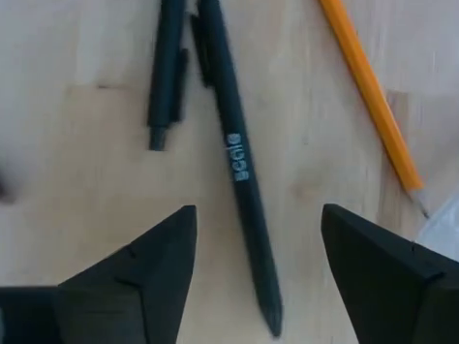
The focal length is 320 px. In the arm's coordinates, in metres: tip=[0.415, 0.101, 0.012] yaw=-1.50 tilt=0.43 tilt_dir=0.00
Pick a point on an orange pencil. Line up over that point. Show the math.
Orange pencil: at (366, 80)
Going straight down, the gripper lands at: (261, 219)
Offset right in the image ≈ 0.044 m
Offset up in the image ≈ 0.057 m
Image right, in the arm's axes = (cos(yaw), sin(yaw)) = (cos(-1.50), sin(-1.50)) = (0.071, -0.997)
Image up, in the arm's axes = (-sin(yaw), cos(yaw)) = (0.997, 0.071)
Move = offset right × image right + offset up × image up = 0.044 × (0.071, -0.997) + 0.057 × (0.997, 0.071) = (0.060, -0.040) m
Goal = tip + move = (0.415, 0.101) + (0.060, -0.040) = (0.475, 0.061) m
Length of the move = √(0.060² + (-0.040)²) = 0.072 m
Lined up before the move (within 0.02 m)? 0.072 ≥ 0.02, so no
